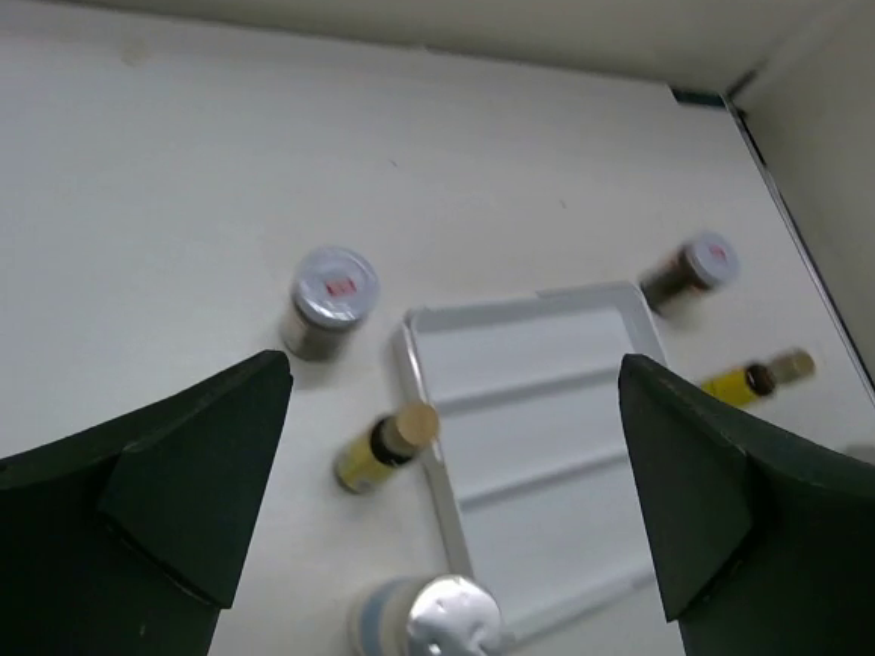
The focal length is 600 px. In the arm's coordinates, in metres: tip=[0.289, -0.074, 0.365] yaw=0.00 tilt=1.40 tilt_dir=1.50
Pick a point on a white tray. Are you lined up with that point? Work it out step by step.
White tray: at (529, 467)
Spot straight below the gripper: (271, 532)
Error right in the image ≈ 0.214 m
Error up in the image ≈ 0.067 m
Image right, in the arm's axes = (cos(yaw), sin(yaw)) = (cos(0.00), sin(0.00)) = (1.000, 0.000)
Image up, in the arm's axes = (-sin(yaw), cos(yaw)) = (0.000, 1.000)
Move = error right × image right + error up × image up = 0.214 × (1.000, 0.000) + 0.067 × (0.000, 1.000) = (0.214, 0.067) m
New position = tip + move = (0.289, -0.074) + (0.214, 0.067) = (0.503, -0.007) m
Length of the move = √(0.214² + 0.067²) = 0.224 m
Lined up (within 0.02 m)? 0.224 ≥ 0.02, so no
